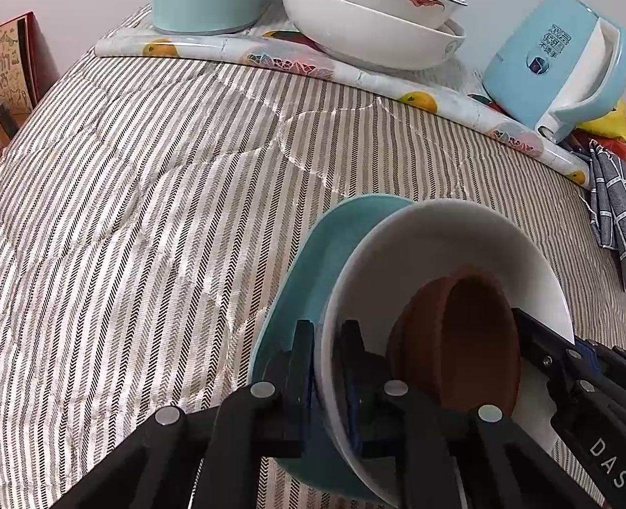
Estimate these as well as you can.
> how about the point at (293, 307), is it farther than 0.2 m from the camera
no
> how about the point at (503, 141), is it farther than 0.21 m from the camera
yes
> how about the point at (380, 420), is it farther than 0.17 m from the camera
no
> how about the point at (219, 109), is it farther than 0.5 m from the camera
no
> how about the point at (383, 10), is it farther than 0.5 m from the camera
no
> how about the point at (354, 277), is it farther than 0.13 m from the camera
no
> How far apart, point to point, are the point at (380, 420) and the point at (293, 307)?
roughly 0.064 m
